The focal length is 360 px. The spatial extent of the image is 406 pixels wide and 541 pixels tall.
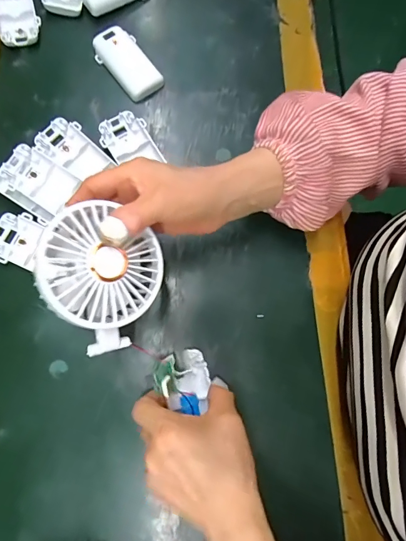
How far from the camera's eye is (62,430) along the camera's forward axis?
0.330 meters

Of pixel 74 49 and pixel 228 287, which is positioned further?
pixel 74 49

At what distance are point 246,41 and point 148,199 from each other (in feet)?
1.012

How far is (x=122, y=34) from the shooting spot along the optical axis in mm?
406

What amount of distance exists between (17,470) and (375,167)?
0.407 meters

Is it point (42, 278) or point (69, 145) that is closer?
point (42, 278)

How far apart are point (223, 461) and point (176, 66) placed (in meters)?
0.407

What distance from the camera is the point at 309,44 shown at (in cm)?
43.9

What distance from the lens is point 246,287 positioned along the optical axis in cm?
36.6

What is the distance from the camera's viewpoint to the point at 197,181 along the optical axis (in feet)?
0.838

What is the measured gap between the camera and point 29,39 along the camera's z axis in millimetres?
398

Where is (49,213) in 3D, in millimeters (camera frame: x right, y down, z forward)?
(-152, -57, 344)

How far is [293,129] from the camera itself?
0.279 meters

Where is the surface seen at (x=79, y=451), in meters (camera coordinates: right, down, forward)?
(-0.114, 0.164, 0.330)

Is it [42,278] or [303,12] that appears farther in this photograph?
[303,12]

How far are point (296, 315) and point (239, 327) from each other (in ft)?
0.190

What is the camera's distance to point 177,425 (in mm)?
262

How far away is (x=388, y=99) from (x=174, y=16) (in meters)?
0.282

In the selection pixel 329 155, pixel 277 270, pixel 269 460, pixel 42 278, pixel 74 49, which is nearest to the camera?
pixel 42 278

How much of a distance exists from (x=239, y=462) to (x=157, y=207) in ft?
0.604

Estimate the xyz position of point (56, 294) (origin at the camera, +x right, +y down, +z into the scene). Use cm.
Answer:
(-9.1, 1.4, 22.0)

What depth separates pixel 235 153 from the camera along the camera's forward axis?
0.397m

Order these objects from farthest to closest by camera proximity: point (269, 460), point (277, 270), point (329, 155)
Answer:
point (277, 270) > point (269, 460) > point (329, 155)
